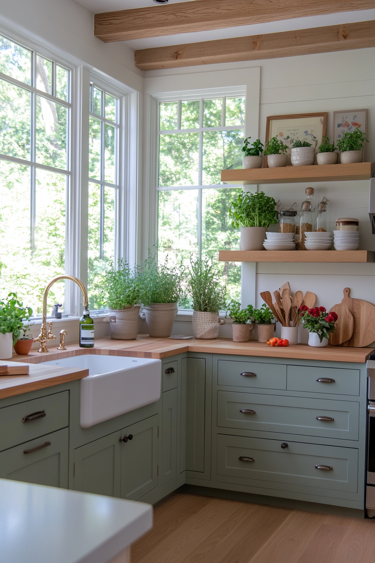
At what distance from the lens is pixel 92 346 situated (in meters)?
3.06

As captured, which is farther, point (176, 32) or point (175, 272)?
point (175, 272)

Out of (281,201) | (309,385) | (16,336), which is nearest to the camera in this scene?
(16,336)

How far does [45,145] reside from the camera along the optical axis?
3.14 m

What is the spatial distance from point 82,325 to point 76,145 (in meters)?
1.15

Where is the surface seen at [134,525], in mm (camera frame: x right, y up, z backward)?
(-62, -289, -647)

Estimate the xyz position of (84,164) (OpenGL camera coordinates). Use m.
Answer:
(-0.65, 0.73, -3.43)

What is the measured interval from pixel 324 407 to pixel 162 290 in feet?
4.22

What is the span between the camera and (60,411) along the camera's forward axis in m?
2.15

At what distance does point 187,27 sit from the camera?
10.5 ft

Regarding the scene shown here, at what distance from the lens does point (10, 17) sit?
274cm

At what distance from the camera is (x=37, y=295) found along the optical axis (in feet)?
10.0

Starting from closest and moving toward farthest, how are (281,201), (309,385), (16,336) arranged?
(16,336)
(309,385)
(281,201)

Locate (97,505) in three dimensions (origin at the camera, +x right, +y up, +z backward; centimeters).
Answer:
(-11, -28, -68)

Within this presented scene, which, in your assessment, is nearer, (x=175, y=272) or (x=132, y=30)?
(x=132, y=30)

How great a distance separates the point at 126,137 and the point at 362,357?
2.29m

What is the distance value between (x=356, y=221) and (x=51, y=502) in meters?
3.03

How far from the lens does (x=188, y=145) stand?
13.3 feet

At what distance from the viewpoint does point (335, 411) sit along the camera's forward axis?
299cm

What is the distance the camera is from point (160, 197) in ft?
13.5

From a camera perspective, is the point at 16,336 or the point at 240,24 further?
the point at 240,24

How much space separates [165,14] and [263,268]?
1.70 m

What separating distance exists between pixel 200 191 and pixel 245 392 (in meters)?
1.56
